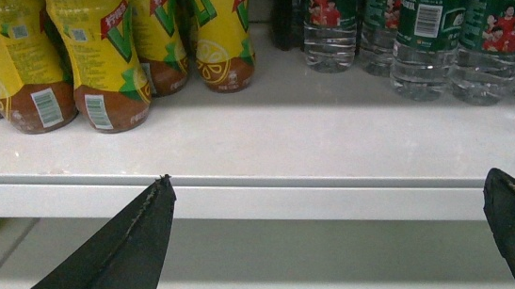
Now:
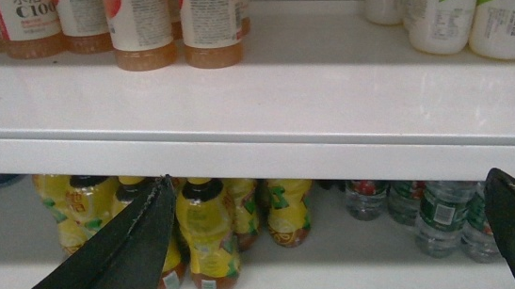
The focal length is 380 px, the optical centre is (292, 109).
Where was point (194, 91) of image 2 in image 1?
out of view
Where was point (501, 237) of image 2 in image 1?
on the gripper
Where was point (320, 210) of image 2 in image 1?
[273, 65]
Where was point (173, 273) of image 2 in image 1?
[48, 91]
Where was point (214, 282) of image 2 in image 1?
[101, 99]
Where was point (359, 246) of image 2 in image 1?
[318, 92]
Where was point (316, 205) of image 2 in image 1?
[269, 61]
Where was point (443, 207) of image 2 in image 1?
[427, 9]
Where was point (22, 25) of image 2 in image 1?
out of view
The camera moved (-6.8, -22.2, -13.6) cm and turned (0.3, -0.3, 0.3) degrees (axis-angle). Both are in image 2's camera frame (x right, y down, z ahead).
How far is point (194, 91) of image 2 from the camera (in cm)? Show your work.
Match in image 1: out of view, so can't triangulate
Estimated depth ≈ 34.9 cm
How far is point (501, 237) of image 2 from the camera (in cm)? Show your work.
Match in image 1: it moves with the camera, so can't triangulate
Estimated depth ≈ 9.3 cm
